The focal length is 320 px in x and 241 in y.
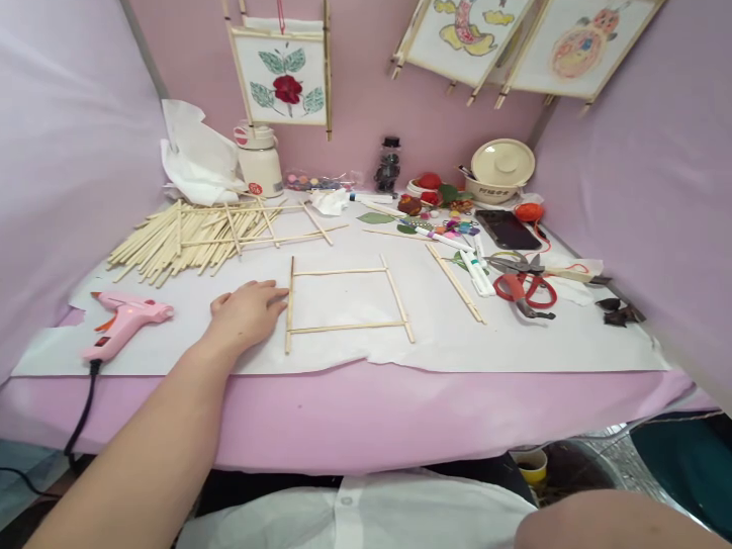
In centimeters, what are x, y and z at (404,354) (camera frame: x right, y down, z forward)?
(4.5, 12.8, 38.2)

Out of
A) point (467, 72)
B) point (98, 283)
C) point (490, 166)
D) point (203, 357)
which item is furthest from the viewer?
point (490, 166)

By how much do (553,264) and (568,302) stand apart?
10.3 cm

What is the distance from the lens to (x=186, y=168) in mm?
636

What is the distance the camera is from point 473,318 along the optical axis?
443mm

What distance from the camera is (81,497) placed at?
0.225m

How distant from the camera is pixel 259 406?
1.096 feet

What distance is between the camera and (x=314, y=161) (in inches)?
30.18

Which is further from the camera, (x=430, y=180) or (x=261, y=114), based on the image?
(x=430, y=180)

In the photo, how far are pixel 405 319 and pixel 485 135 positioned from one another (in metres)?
0.621

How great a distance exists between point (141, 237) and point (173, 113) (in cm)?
35.0

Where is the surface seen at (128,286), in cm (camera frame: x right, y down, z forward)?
(-34.7, 2.5, 46.5)

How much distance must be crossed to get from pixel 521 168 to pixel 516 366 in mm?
583

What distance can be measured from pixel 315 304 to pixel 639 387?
17.02 inches

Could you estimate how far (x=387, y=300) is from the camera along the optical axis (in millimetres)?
458

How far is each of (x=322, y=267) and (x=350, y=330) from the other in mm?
159

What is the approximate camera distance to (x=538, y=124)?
716 millimetres

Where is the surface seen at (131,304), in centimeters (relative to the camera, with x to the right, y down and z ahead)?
(-30.1, 5.1, 40.7)

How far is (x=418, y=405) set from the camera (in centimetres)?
33.4

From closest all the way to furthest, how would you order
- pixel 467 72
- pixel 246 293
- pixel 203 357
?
pixel 203 357
pixel 246 293
pixel 467 72

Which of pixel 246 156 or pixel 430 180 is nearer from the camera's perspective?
pixel 246 156

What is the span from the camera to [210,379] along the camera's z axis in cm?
30.2

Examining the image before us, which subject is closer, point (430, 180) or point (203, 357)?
point (203, 357)
